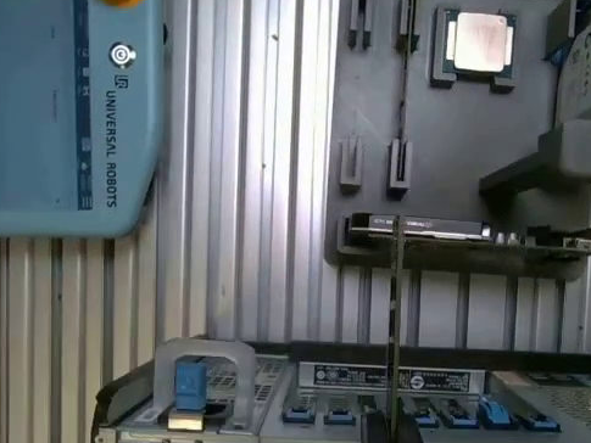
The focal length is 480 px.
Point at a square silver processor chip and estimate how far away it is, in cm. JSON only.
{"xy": [478, 35], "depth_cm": 35.0}
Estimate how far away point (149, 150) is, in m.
0.33
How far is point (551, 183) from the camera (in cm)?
27.3
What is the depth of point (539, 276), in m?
0.38
